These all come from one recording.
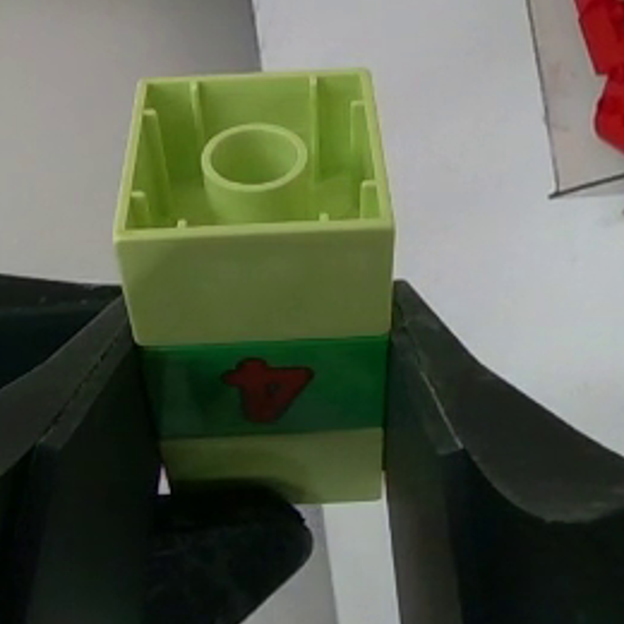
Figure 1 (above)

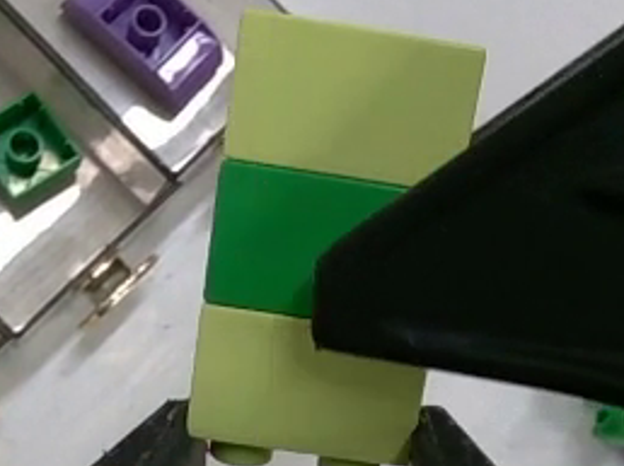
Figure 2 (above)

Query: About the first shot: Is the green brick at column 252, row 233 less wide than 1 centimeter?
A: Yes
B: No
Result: B: No
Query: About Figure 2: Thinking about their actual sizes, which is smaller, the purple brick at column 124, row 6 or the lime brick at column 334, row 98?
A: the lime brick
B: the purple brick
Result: A: the lime brick
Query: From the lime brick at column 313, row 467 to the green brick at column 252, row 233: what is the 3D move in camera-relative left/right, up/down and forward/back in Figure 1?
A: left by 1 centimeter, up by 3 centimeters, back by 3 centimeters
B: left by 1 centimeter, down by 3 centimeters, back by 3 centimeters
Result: A: left by 1 centimeter, up by 3 centimeters, back by 3 centimeters
